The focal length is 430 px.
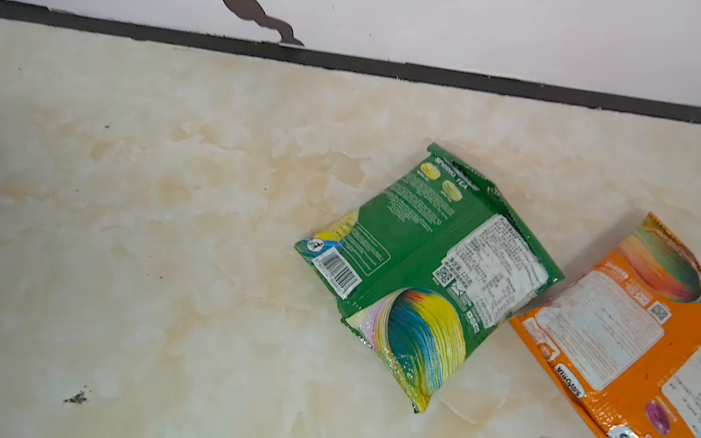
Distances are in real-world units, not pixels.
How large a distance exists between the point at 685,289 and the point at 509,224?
131 mm

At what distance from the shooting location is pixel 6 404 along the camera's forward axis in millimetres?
286

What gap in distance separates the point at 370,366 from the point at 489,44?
12.29 inches

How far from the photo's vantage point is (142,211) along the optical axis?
0.352 meters

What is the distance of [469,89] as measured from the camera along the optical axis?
44.0cm

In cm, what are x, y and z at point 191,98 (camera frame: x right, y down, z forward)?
(-14.1, -10.0, 40.6)

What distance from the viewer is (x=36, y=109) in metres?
0.398

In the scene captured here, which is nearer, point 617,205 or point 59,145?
point 617,205

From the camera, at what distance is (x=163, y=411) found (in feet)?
0.932

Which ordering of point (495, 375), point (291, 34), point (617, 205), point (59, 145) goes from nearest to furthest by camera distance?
1. point (495, 375)
2. point (617, 205)
3. point (59, 145)
4. point (291, 34)

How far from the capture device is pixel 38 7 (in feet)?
1.555

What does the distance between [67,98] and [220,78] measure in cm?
13.1

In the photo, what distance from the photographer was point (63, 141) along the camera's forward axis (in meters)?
0.382

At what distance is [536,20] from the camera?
0.397 m

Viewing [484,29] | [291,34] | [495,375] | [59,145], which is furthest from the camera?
[291,34]

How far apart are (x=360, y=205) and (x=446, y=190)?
7.1cm

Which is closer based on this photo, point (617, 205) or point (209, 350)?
point (209, 350)

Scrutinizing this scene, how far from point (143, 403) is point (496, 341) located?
0.790 feet

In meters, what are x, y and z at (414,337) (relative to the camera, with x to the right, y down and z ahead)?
(0.042, 0.071, 0.272)

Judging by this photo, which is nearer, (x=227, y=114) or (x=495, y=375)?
(x=495, y=375)

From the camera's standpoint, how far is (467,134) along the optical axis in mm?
390

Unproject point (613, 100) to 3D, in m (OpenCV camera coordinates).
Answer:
(0.274, -0.115, 0.432)

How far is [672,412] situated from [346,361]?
20.7 cm
